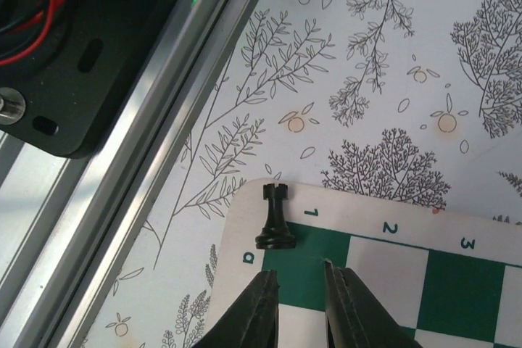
By how much, and which way, is the board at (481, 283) off to the side of the gripper?
a: 8 cm to the right
b: 8 cm to the left
-> a
Tool tip moves 2 cm along its heading. Still short of the board afterwards?
a: No
b: Yes
-> b
